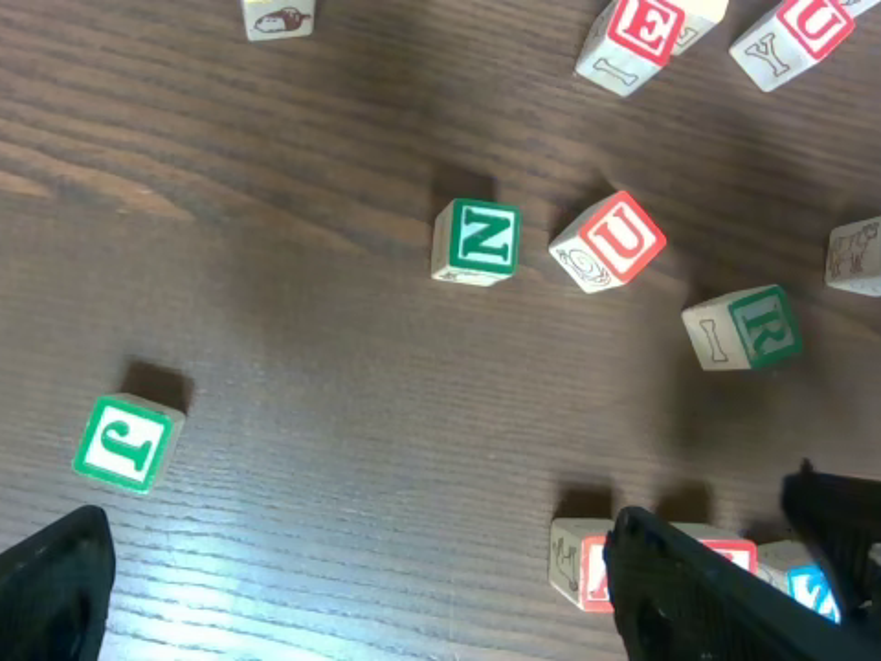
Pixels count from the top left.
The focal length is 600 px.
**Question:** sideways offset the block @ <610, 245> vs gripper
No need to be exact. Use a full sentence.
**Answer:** The off-center distance of the block @ <610, 245> from the gripper centerline is 4 inches right.

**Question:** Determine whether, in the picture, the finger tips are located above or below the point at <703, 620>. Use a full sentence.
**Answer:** In the picture, the finger tips are above the point at <703, 620>.

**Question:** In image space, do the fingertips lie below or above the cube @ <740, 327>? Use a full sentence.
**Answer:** The fingertips appear below the cube @ <740, 327> in the camera image.

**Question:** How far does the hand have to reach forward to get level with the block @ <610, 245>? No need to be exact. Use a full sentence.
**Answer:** Along the gripper's pointing direction, the block @ <610, 245> lies ahead of the fingertips by 7 inches.

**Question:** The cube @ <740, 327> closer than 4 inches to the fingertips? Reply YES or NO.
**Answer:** NO

